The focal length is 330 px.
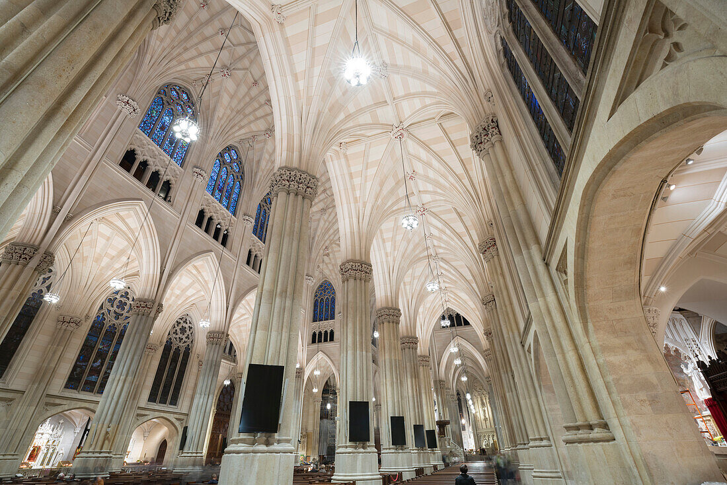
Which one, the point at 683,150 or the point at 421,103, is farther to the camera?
the point at 421,103

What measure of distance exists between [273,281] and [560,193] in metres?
6.21

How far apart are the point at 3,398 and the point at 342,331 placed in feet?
49.6

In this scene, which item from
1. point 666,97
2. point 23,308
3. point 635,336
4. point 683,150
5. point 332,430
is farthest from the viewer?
point 332,430

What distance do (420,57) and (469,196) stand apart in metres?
6.19

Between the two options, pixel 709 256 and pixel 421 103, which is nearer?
pixel 709 256

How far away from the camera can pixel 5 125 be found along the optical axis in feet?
8.99

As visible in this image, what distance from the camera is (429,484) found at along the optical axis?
9.82m

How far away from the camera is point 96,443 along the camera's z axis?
38.7 feet

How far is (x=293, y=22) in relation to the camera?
973cm

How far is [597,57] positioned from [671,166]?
1.43 m

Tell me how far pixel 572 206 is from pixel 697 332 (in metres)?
14.5

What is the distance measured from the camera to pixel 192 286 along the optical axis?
21.6 metres

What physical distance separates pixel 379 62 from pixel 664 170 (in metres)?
9.50

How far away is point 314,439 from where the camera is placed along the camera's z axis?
2770 cm

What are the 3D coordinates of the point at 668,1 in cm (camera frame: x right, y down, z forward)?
(184, -145, 198)

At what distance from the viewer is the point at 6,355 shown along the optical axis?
14.7 meters

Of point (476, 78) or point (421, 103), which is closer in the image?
point (476, 78)

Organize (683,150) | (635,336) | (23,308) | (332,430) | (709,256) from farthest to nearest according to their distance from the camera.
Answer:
(332,430) → (23,308) → (709,256) → (635,336) → (683,150)

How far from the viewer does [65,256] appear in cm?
1666

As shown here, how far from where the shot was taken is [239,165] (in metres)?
21.1

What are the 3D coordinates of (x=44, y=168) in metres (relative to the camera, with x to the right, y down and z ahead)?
(-3.04, -0.70, 3.14)

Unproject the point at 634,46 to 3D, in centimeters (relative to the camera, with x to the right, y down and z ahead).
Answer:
(205, -149, 250)
